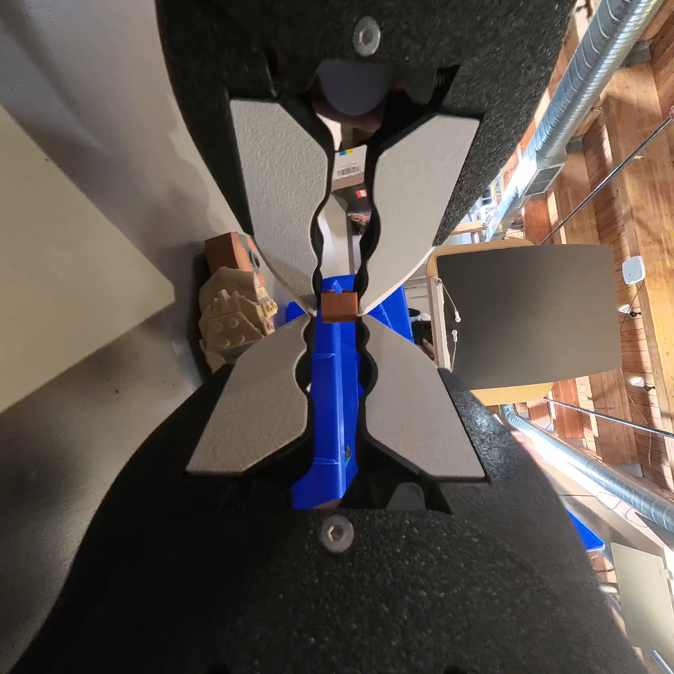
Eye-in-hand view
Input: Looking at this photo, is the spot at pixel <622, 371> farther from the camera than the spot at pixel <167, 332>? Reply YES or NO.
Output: YES
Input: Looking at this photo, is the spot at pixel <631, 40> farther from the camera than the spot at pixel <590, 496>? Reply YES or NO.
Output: NO
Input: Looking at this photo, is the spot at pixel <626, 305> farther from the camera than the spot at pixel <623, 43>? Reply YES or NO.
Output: YES
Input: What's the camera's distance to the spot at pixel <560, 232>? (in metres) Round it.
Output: 4.2 m
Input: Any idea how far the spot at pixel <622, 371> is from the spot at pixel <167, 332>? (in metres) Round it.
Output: 5.2 m
